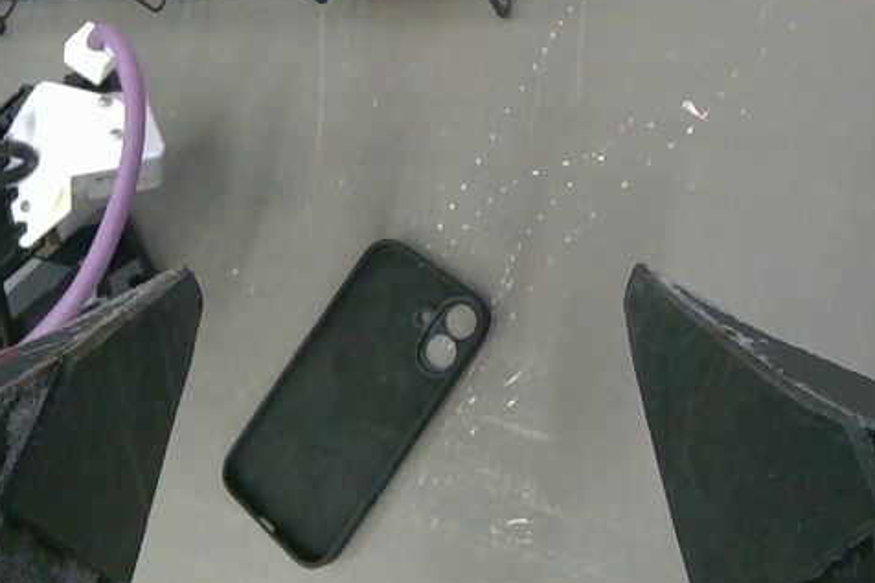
In the real world, how long is the phone @ (329, 436), in mm? Digits only.
154
open gripper how much for the phone @ (329, 436), in mm? Digits only.
77
Can you tell how far the phone @ (329, 436) is from the camera, in mm? Digits only.
356
